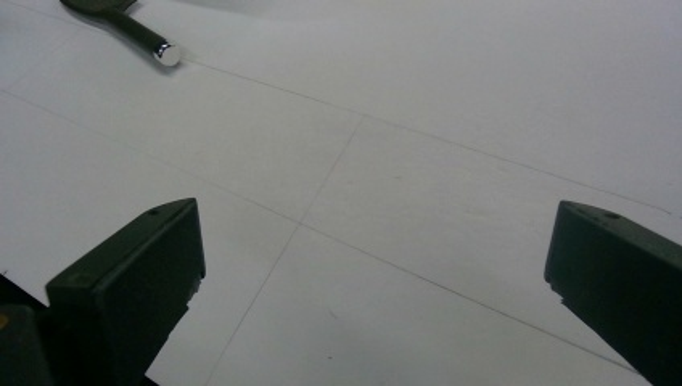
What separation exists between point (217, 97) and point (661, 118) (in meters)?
0.310

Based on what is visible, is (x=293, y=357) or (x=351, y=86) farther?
(x=351, y=86)

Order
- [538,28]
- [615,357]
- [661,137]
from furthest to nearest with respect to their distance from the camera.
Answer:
[538,28], [661,137], [615,357]

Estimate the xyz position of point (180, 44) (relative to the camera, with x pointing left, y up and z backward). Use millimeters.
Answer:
(142, 132, -310)

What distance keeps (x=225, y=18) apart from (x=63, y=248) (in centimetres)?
23.3

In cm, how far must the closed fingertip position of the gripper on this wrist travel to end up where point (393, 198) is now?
10.6

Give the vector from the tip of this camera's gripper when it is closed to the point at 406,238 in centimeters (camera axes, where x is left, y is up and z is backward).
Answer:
(-2.9, -2.0, -9.1)

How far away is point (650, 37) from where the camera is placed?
0.262m

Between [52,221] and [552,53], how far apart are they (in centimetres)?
37.6

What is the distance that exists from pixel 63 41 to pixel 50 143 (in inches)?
5.12

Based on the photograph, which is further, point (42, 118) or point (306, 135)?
point (42, 118)

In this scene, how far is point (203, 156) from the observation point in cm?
24.6

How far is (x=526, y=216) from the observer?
20.3cm

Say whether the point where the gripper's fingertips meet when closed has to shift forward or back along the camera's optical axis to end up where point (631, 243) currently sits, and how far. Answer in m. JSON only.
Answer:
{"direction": "back", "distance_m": 0.046}

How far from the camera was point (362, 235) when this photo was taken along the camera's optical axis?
0.206m

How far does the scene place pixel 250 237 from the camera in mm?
213

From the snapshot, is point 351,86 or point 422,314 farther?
point 351,86

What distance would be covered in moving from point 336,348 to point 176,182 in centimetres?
15.2

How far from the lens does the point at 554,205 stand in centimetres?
20.4

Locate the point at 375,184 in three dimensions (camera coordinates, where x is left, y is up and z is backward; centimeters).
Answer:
(-2.2, 0.5, -22.2)

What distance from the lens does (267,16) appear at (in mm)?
317

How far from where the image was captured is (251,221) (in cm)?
21.8

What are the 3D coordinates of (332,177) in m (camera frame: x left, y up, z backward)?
(0.005, 0.010, -0.228)

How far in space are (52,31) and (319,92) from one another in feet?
0.944

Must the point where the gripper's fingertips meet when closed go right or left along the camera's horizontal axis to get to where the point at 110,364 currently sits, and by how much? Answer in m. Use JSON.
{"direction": "left", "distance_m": 0.047}

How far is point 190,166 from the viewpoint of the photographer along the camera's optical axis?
0.799 feet

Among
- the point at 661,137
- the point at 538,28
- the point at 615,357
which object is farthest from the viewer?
the point at 538,28
